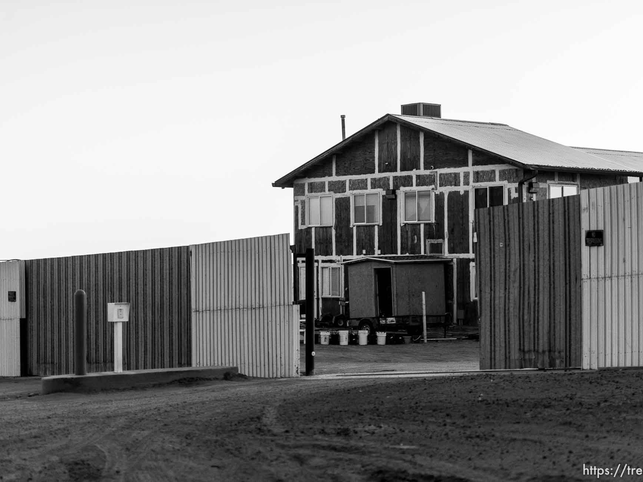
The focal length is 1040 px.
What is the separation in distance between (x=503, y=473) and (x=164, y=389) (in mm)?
8988

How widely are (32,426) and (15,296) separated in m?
12.9

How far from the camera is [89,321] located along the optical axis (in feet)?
70.6

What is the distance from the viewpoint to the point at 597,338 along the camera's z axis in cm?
1415

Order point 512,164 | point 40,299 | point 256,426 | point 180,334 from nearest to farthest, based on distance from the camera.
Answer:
point 256,426 → point 180,334 → point 40,299 → point 512,164

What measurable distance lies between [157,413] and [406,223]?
27136 mm

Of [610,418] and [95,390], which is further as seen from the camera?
[95,390]

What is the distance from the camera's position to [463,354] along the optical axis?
28950 millimetres

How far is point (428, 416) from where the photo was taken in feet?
33.8

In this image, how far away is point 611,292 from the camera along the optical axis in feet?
45.7

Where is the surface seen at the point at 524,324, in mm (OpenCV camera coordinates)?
(3019, 1241, 15391)

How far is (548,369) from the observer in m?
14.9

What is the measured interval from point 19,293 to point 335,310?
1765 cm

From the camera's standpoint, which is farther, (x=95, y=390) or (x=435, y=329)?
(x=435, y=329)

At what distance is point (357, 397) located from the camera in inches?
473

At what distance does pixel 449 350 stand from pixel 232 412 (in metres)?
19.8

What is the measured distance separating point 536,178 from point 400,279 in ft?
19.3

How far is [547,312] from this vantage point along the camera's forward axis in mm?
14966

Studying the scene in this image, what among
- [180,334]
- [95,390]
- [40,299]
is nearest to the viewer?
[95,390]

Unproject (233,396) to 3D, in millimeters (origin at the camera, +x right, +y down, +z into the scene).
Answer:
(-1141, 2028, 13509)

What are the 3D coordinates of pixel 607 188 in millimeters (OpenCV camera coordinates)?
(3867, -704, 13926)

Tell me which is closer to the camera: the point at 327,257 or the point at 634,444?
the point at 634,444

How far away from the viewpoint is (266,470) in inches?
335
